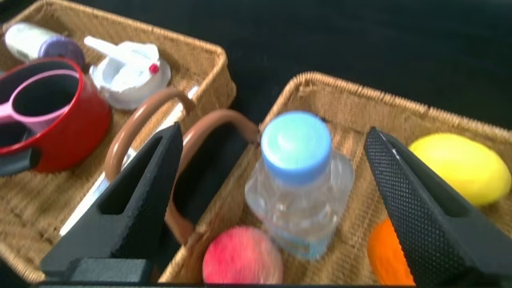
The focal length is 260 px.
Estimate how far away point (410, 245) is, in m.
0.090
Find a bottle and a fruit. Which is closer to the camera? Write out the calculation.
Bottle: at (299, 184), depth ≈ 12.1 cm
Fruit: at (242, 261), depth ≈ 19.4 cm
Comparison: 12.1 < 19.4
Closer: bottle
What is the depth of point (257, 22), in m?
0.447
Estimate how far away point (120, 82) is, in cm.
36.6
